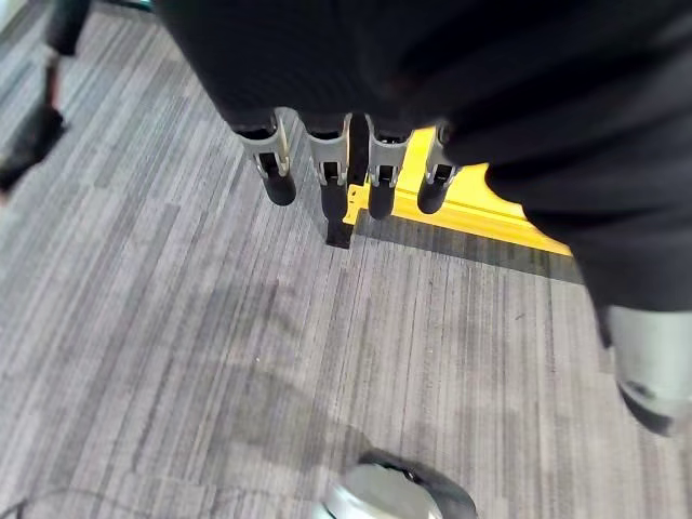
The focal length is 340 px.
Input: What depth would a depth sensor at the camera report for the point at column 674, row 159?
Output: Close to 4.6 cm.
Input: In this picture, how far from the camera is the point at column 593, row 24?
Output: 4.0 cm from the camera.
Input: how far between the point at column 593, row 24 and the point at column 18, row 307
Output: It's about 78.3 cm.
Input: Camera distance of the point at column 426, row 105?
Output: It's 6.6 cm away.
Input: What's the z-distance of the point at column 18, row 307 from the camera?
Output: The point at column 18, row 307 sits about 55.6 cm away.
